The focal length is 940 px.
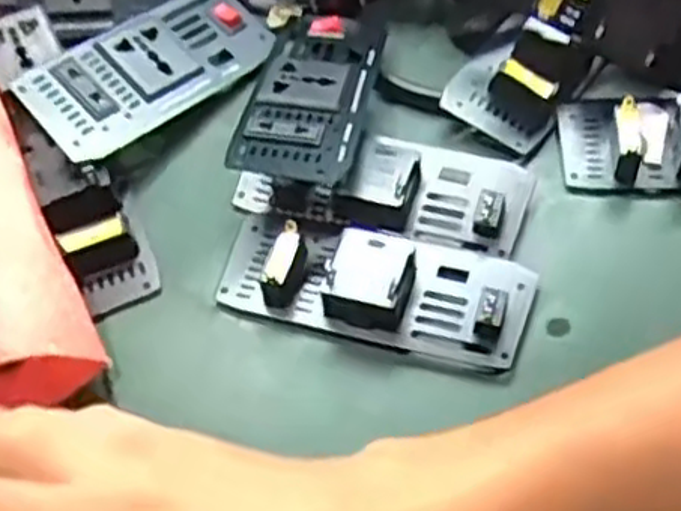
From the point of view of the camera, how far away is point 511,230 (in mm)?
445

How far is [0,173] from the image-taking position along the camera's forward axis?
17.30 inches

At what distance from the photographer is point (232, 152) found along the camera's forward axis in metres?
0.431

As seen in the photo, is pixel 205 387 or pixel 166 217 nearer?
pixel 205 387

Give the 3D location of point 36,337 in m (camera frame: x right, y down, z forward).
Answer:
(-0.124, 0.034, 0.390)

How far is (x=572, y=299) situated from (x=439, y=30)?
0.602ft

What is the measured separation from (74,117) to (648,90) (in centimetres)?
28.6

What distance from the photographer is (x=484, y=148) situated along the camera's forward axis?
47.8 cm

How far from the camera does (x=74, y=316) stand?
1.355 ft

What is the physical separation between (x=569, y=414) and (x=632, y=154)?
189mm

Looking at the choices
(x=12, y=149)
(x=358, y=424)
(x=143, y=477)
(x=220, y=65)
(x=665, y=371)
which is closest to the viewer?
(x=143, y=477)

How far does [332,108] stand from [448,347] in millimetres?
127

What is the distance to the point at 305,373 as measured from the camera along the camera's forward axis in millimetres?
417

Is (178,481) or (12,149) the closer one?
(178,481)

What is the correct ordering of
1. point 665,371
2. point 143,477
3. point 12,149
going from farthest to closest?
point 12,149 → point 665,371 → point 143,477

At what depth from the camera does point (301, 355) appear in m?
0.420

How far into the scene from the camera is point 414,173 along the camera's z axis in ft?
1.497

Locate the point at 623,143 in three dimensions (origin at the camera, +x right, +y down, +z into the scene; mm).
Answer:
(138, -55, 454)

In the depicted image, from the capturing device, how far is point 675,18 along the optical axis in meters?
0.463

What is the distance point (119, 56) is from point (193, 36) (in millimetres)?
46

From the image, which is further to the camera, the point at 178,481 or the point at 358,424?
the point at 358,424

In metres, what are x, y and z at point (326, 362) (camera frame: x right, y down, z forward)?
(-0.006, 0.048, 0.417)

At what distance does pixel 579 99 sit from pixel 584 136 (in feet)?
0.083
